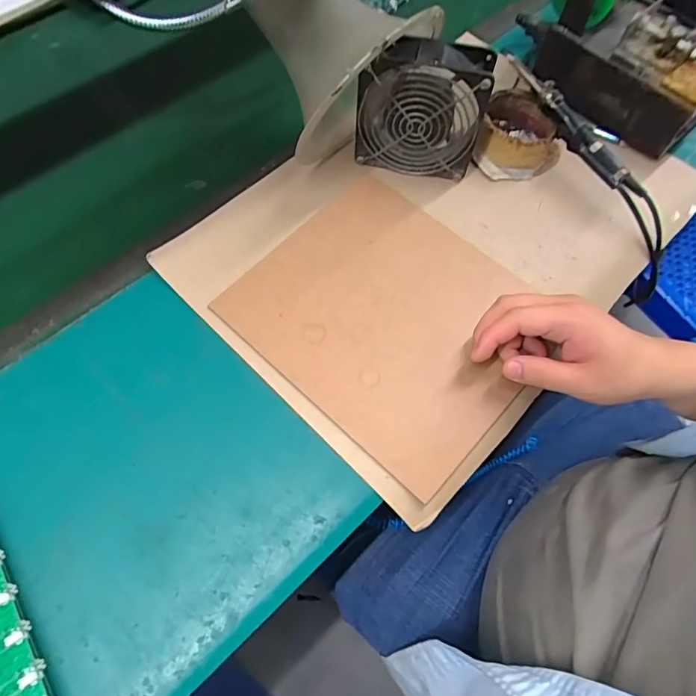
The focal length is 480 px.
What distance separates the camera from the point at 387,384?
1.366 feet

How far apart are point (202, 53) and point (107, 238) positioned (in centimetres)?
24.3

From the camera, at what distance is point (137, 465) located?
385 mm

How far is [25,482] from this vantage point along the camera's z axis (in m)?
0.373

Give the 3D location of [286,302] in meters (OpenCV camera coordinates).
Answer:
(-0.058, -0.043, 0.449)

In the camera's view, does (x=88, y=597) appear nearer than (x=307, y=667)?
Yes

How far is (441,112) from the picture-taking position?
1.453 feet

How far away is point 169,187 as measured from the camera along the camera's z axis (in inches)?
20.34

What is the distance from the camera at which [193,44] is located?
0.533m

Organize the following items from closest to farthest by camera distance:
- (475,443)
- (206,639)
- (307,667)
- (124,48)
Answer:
1. (206,639)
2. (475,443)
3. (124,48)
4. (307,667)

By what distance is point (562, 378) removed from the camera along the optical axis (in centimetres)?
37.0

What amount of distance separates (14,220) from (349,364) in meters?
0.389

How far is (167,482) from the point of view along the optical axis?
0.379 meters

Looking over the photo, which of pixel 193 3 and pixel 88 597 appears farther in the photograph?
pixel 193 3

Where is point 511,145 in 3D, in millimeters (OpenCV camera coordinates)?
(167, -207, 489)

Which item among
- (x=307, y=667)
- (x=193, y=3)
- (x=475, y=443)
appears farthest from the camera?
(x=307, y=667)

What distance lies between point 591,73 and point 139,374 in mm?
553

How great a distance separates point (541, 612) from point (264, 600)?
0.202m

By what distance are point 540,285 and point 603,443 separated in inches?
8.36

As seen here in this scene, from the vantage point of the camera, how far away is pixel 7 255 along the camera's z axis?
479mm

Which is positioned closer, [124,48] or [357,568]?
[357,568]

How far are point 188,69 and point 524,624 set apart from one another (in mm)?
659

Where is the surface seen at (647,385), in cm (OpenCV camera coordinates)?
(22.6, 2.9, 36.3)
